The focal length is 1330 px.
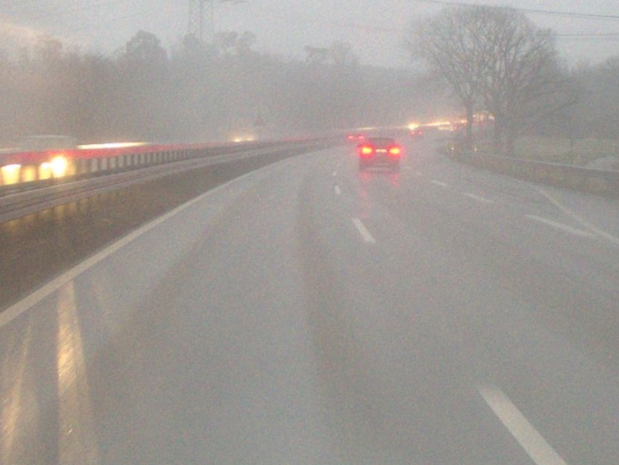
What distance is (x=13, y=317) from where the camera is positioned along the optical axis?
11117mm

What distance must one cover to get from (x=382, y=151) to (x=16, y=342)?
5155 centimetres

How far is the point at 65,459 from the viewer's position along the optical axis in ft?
21.1

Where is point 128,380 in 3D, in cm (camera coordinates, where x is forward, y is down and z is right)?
(838, 88, -113)

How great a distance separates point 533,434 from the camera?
23.5 feet

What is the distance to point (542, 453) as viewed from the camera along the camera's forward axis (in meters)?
6.67

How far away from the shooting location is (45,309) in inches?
463

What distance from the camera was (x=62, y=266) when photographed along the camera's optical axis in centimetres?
1555

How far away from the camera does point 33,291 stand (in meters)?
13.1

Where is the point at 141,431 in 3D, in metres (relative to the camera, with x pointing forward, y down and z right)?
(6.95, 0.98, -0.87)

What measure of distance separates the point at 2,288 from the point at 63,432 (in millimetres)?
6336

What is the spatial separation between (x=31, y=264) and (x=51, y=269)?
37 cm

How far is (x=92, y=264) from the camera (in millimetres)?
15774

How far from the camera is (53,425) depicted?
695 centimetres

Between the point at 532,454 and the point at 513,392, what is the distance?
1480 mm

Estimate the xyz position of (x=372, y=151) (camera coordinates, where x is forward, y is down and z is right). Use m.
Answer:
(61.30, -3.55, 2.91)
